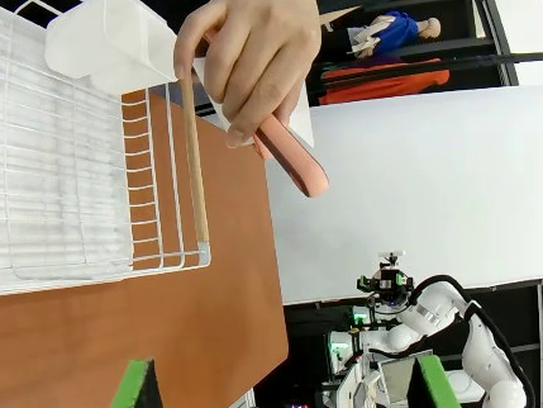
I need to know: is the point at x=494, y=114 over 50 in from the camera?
yes
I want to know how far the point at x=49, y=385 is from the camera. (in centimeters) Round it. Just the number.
43
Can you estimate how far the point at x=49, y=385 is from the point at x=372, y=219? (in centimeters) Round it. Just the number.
162
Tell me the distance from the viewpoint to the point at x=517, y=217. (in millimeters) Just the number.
1754
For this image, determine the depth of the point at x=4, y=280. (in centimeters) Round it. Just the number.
41
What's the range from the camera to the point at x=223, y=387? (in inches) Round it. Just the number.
32
